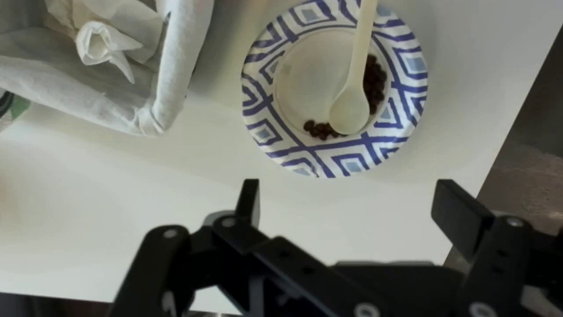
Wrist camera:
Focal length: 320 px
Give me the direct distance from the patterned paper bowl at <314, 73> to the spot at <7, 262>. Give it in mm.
~461 millimeters.

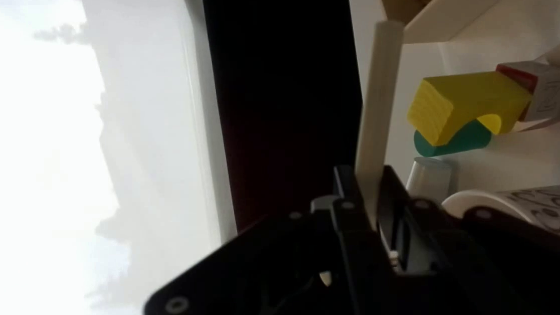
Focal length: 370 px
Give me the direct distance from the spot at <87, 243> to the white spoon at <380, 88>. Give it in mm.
~1120 millimeters.

